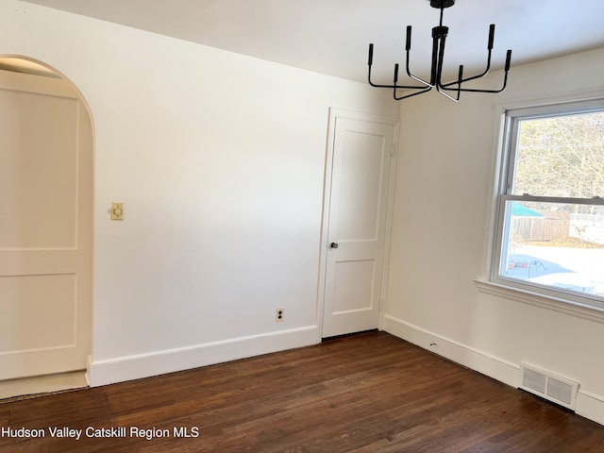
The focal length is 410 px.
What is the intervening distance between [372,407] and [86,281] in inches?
85.2

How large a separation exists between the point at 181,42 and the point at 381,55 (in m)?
1.39

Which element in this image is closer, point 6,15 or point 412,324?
point 6,15

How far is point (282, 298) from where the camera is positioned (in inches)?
139

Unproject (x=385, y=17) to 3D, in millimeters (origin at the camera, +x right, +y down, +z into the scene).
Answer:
(457, -1144, 2268)

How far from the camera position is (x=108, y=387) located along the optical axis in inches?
109

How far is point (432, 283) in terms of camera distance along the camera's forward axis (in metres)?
3.70

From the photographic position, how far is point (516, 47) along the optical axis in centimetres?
264

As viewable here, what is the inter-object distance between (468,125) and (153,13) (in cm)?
246

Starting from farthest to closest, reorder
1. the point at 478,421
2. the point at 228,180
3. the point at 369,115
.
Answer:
1. the point at 369,115
2. the point at 228,180
3. the point at 478,421

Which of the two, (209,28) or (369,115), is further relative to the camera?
(369,115)

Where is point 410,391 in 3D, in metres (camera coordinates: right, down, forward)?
(0.77, 1.17, 2.95)

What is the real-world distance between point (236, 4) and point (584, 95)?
7.38 feet

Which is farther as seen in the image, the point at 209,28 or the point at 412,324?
the point at 412,324

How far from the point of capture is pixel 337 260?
3.81 m

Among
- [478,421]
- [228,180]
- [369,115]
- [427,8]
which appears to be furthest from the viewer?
[369,115]

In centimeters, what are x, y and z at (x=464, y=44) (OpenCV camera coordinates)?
(103, -115, 262)

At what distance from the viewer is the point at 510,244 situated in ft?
10.5

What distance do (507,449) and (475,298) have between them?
4.10 ft

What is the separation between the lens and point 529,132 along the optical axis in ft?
10.1

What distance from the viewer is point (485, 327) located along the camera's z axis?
129 inches

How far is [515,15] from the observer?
2154mm

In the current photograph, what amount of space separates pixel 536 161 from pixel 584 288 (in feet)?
3.06
